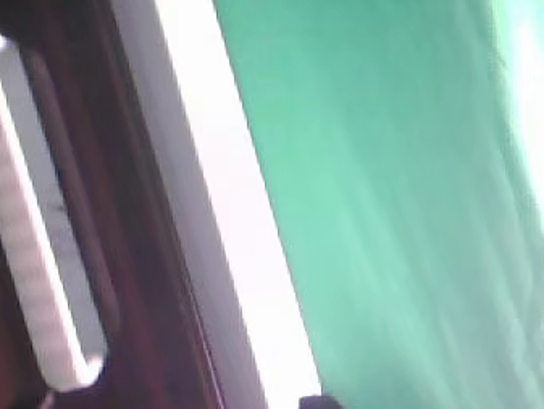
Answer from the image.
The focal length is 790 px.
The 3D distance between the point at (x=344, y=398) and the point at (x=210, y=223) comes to 10.5 inches.
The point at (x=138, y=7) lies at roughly 9.3 inches from the camera.
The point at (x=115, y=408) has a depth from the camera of 10.0 inches.
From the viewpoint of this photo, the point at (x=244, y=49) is 17.9 inches away.
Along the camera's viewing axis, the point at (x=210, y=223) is 9.5 inches out.
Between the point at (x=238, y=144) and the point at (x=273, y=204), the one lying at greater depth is the point at (x=273, y=204).
